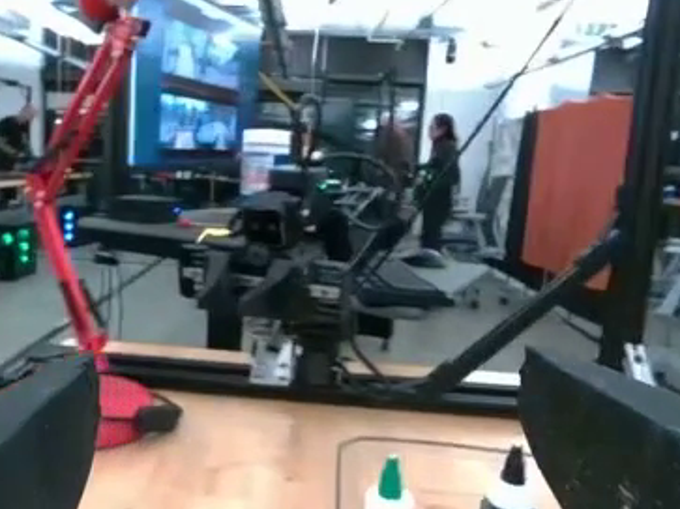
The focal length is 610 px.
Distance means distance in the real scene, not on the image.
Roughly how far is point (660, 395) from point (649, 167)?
728 mm

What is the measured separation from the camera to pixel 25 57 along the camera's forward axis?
4938mm

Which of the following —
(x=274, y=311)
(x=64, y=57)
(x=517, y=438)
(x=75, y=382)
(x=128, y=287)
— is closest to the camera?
(x=75, y=382)

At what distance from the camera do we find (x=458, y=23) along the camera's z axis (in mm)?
5113

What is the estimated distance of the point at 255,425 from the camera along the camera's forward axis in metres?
0.66

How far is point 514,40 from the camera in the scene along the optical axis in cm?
516.8

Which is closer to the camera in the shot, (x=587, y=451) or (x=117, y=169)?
(x=587, y=451)

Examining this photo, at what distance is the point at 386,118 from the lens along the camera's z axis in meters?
4.59

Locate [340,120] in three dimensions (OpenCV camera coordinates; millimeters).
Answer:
(-18, -1037, 4763)

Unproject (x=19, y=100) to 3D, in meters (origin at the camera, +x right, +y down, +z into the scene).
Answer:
(-2.811, -1.364, 4.973)

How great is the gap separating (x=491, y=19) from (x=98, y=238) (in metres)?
4.63

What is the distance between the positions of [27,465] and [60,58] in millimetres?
5579

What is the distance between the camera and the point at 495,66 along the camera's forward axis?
5.19 metres

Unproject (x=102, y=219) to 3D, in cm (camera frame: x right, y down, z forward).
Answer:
(-51.7, -7.5, 125.8)

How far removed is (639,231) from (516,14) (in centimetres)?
488.6

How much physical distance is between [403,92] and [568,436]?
16.710 ft

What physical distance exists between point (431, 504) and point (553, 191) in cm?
381.6

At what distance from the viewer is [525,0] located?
5104 millimetres

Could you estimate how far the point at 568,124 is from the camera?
4.04 metres

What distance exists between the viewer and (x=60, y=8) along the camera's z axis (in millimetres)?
4812

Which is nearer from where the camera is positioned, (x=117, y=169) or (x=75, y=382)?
(x=75, y=382)

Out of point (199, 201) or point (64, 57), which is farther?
point (64, 57)

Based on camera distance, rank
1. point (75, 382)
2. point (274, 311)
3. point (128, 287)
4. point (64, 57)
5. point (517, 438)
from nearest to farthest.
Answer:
point (75, 382), point (274, 311), point (517, 438), point (128, 287), point (64, 57)
